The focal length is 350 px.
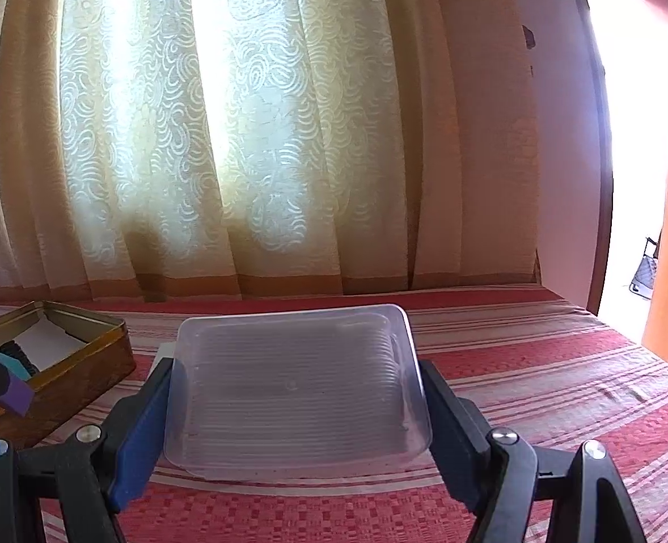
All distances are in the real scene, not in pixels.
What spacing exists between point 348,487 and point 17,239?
62.2 centimetres

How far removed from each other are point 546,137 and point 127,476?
2.375ft

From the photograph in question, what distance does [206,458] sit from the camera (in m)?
0.085

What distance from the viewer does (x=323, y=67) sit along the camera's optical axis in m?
0.452

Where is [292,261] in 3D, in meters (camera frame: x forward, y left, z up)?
(0.500, 0.060, 0.014)

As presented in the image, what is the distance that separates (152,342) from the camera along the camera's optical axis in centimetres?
36.8

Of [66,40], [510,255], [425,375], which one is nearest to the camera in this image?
[425,375]

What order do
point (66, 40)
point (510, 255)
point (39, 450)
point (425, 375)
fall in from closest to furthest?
point (39, 450), point (425, 375), point (66, 40), point (510, 255)

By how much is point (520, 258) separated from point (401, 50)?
0.387 m

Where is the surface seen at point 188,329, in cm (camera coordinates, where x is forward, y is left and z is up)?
(11.0, 4.9, -2.0)

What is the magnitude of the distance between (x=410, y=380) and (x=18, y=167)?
635mm

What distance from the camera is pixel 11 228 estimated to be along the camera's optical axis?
0.399 meters

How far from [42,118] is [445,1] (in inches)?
25.18

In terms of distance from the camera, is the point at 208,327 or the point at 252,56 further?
the point at 252,56

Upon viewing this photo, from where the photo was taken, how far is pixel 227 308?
47.5 cm

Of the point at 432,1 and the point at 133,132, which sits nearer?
the point at 432,1

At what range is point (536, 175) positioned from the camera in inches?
19.36

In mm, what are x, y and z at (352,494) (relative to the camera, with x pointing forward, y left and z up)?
(185, -15, -138)

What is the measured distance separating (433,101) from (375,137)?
0.328 ft

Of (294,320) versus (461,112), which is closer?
(294,320)

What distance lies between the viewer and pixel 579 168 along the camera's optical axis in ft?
1.879

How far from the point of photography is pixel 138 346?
0.355 metres

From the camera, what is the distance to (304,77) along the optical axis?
40.8cm
